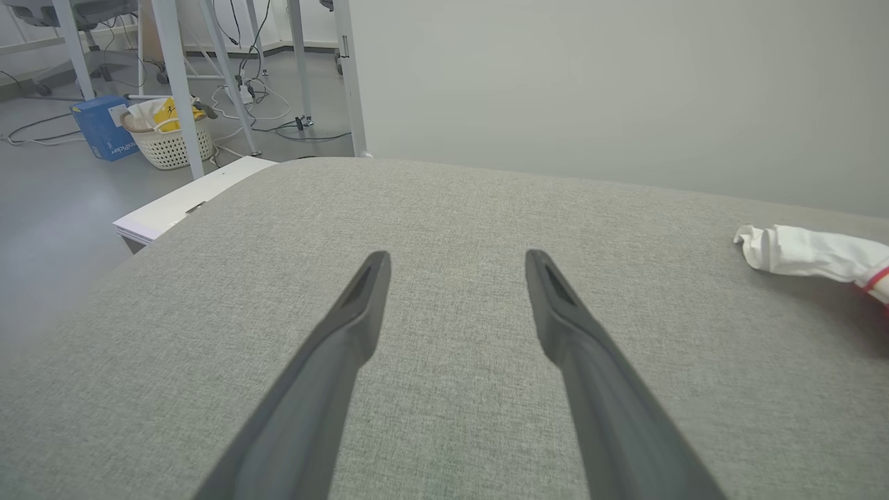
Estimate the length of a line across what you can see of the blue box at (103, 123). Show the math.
Real size ≈ 21.5 cm
Edges: (96, 98), (114, 160)
Size in the image = √((114 − 96)² + (160 − 98)²) = 65 px
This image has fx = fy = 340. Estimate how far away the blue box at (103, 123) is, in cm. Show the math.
Depth = focal length × real size ÷ size in the image = 340 × 21.5 ÷ 65 = 112.5 cm
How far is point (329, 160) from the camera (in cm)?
43.7
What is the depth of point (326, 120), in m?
1.578
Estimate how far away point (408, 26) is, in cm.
53.7
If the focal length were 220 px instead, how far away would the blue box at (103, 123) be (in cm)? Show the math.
Depth = focal length × real size ÷ size in the image = 220 × 21.5 ÷ 65 = 72.8 cm
